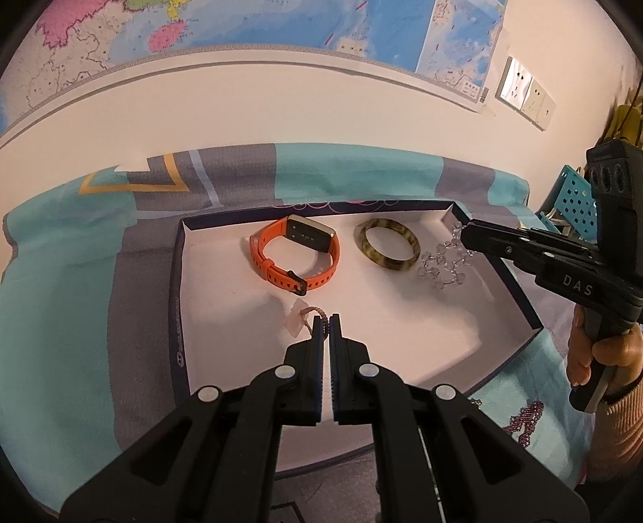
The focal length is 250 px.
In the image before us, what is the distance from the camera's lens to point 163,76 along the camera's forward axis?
149 mm

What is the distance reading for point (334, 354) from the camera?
0.302 ft

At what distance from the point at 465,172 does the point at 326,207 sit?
0.299 metres

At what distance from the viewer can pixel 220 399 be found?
64mm

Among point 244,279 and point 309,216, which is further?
point 309,216

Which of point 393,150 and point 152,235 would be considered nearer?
point 152,235

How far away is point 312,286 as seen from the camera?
7.22 inches

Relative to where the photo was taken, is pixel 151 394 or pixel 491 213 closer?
pixel 151 394

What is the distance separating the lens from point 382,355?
164 mm

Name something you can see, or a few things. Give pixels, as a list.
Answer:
- dark red bead string (527,419)
- orange watch band (295,258)
- mottled brown bangle (388,250)
- bracelet (442,270)
- blue perforated basket (571,193)
- small pink pendant (297,322)

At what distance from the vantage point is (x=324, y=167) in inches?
10.86

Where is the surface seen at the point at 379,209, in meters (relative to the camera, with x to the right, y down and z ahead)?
(0.056, -0.050, 0.241)

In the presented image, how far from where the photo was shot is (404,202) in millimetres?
247

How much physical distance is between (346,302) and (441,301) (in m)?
0.091

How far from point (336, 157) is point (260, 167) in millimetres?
91

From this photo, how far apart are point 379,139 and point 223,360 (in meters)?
0.301

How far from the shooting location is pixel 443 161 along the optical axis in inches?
13.18

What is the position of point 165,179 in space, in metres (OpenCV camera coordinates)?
(-0.169, -0.086, 0.215)
